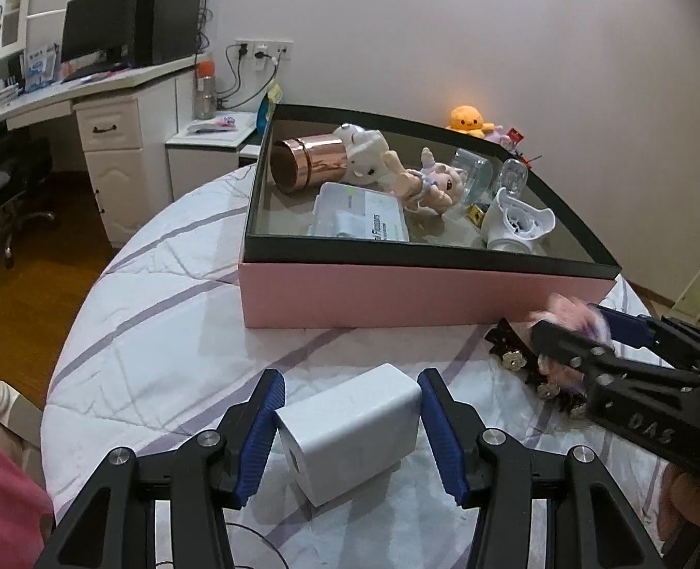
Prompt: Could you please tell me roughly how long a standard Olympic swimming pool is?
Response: 50 metres

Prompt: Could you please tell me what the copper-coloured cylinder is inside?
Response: The open pink and dark box

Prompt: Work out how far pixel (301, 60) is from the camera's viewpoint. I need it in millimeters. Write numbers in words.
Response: One thousand sixty-nine millimetres

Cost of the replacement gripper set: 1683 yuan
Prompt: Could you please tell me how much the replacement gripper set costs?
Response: 1683 yuan

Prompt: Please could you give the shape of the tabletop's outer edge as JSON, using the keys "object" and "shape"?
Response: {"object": "tabletop", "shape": "rounded"}

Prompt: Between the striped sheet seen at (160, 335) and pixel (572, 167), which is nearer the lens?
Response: The striped sheet seen at (160, 335)

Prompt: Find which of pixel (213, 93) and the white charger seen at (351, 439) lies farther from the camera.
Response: Pixel (213, 93)

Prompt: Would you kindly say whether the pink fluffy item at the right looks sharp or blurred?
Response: Somewhat blurred

